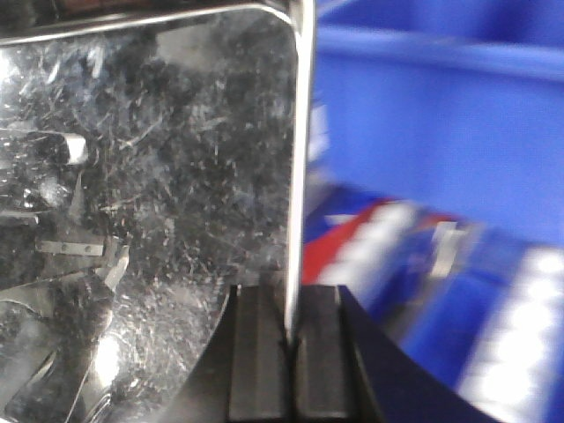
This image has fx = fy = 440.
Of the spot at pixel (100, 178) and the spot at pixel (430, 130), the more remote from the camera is the spot at pixel (430, 130).
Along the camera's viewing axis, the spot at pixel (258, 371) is 84 mm out.
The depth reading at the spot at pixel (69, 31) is 181 mm.
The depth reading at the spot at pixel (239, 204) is 158 mm.
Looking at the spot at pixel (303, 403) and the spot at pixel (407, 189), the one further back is the spot at pixel (407, 189).
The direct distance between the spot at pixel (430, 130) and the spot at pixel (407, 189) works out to 77 mm.
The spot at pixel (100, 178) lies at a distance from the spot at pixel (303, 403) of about 139 mm.
